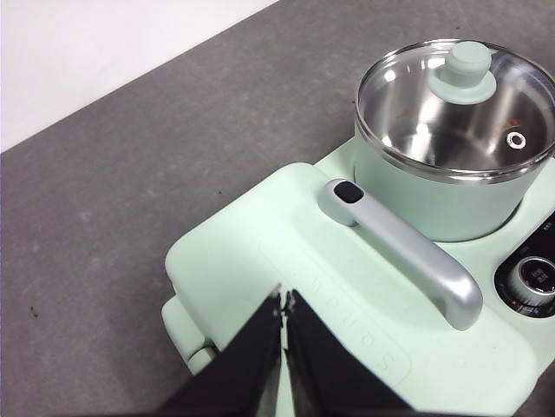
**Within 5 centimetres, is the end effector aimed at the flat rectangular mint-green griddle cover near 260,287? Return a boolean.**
False

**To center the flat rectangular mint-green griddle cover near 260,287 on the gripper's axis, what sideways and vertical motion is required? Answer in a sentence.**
Shift 1.9 centimetres to the left and 9.2 centimetres down.

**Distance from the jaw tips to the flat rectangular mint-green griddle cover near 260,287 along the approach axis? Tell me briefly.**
Close to 15.9 centimetres.

